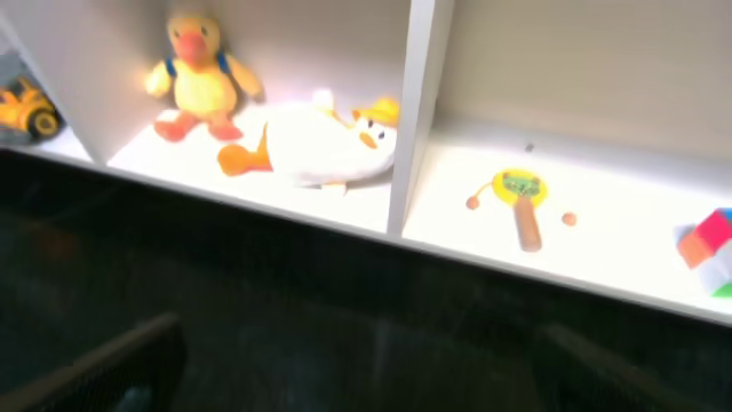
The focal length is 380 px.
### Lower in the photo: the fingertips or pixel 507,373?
pixel 507,373

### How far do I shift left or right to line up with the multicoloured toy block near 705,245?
right 23.6cm

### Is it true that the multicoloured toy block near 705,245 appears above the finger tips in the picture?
yes

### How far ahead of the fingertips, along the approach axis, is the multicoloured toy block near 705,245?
15.8cm

